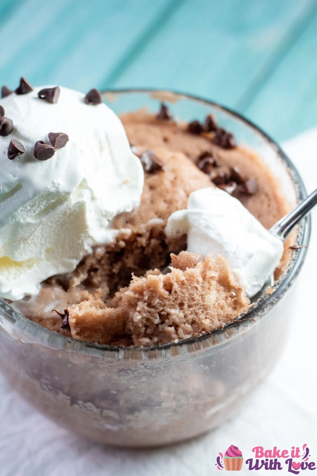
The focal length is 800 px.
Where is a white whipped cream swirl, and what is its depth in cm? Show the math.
Pixel: (228, 235)
Edge pixels: (187, 205), (273, 270)
Apparent span = sqrt((273 - 187)^2 + (270 - 205)^2) = 108 px
Real span: about 3.0 cm
Distance from the camera = focal length * real span / apparent span = 800 * 3.0 / 108 = 22.2 cm
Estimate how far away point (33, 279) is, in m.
0.224
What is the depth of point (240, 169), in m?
0.269
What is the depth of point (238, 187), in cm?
26.0
